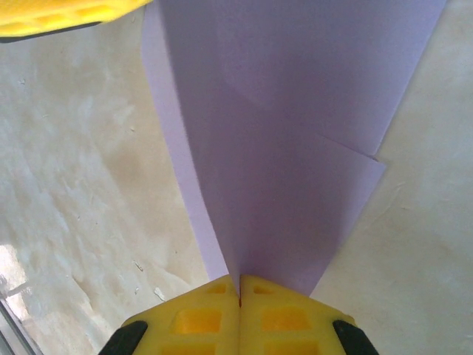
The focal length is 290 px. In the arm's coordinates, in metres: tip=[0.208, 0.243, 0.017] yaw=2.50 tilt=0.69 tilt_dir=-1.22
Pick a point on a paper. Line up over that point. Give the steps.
Paper: pixel (276, 94)
Spot straight below the gripper: (251, 281)
Error right in the picture ≈ 0.010 m
Error up in the picture ≈ 0.062 m
Picture right, in the arm's axes = (cos(yaw), sin(yaw)) = (cos(2.50), sin(2.50)) = (-0.801, 0.598)
Picture up, in the arm's axes = (-sin(yaw), cos(yaw)) = (-0.598, -0.801)
Move = error right × picture right + error up × picture up = 0.010 × (-0.801, 0.598) + 0.062 × (-0.598, -0.801) = (-0.045, -0.044) m
Goal = tip + move = (0.208, 0.243) + (-0.045, -0.044) = (0.163, 0.199) m
Length of the move = √((-0.045)² + (-0.044)²) = 0.063 m
Already lined up (within 0.02 m)? 0.063 ≥ 0.02, so no
